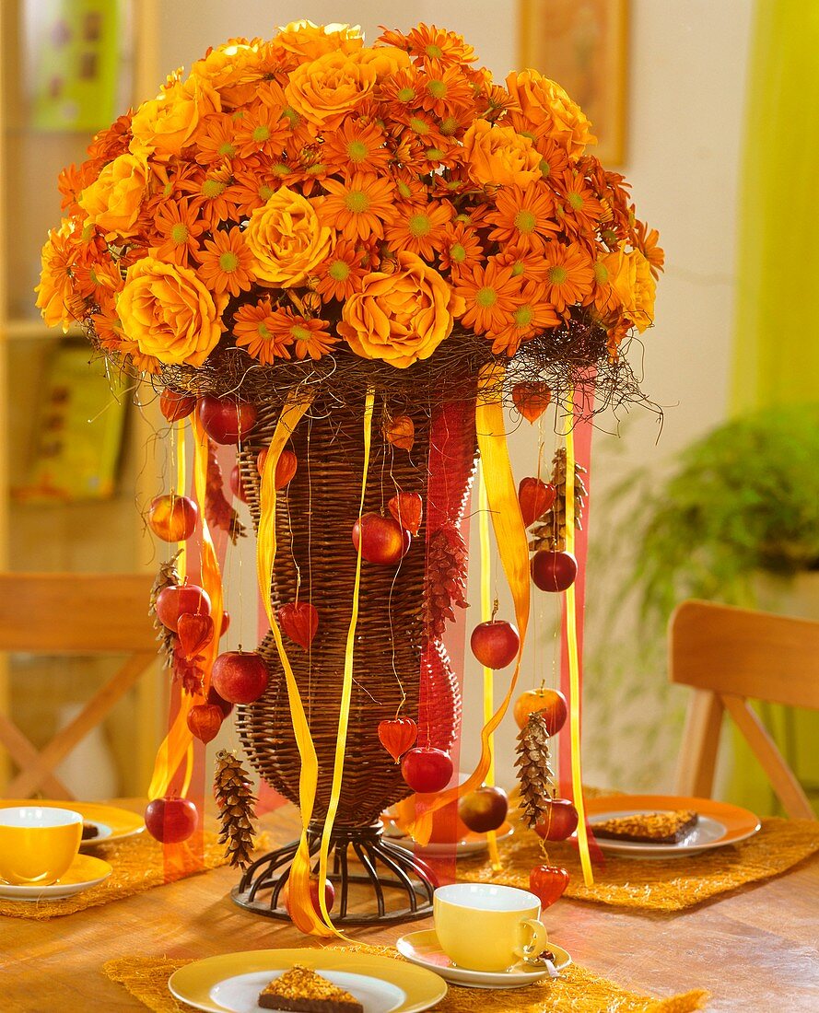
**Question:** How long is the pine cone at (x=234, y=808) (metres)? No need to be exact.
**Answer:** around 0.1 m

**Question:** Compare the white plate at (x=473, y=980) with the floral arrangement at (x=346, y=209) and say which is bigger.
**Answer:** the floral arrangement

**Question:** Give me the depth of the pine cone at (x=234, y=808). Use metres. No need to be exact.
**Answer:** around 2.0 m

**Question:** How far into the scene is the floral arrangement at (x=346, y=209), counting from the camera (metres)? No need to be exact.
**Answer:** around 1.9 m

